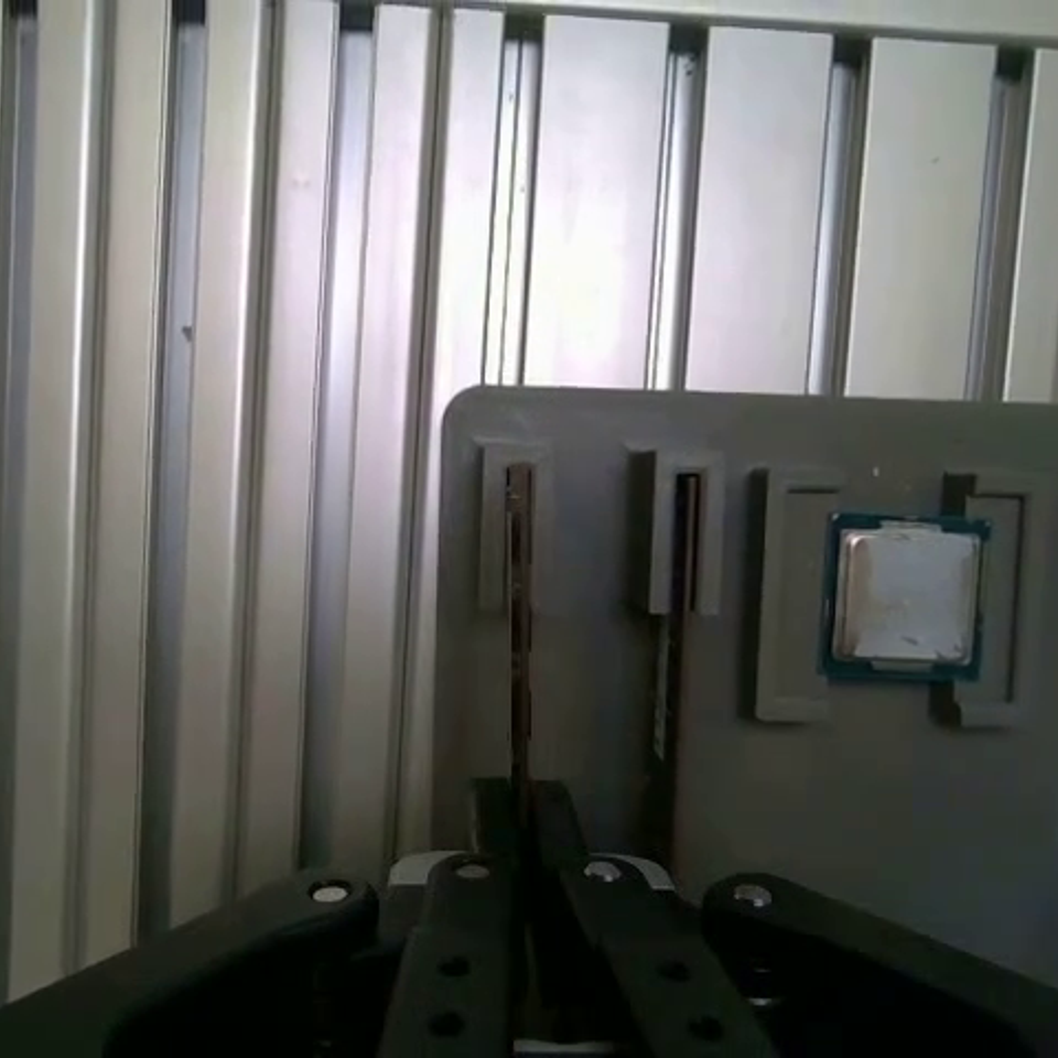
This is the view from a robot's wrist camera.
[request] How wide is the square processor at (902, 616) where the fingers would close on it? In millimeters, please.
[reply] 35 millimeters
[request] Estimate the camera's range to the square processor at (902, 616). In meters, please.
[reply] Roughly 0.195 meters.
